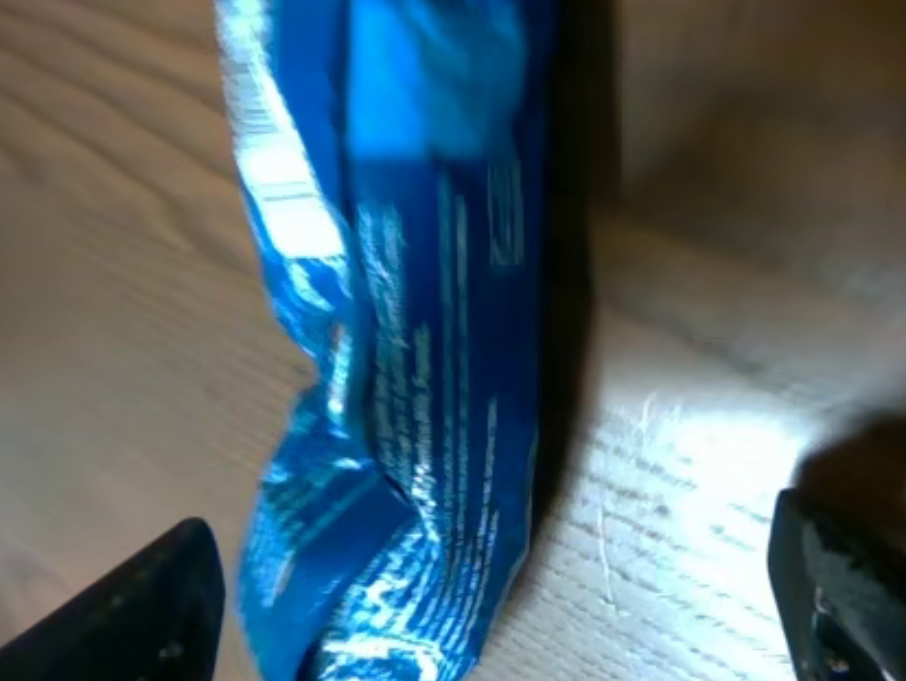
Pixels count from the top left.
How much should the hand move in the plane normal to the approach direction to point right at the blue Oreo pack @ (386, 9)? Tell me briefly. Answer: Go 0.4 inches left and 2.7 inches up.
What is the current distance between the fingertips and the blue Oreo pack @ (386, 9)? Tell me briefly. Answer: About 2.8 inches straight-line.
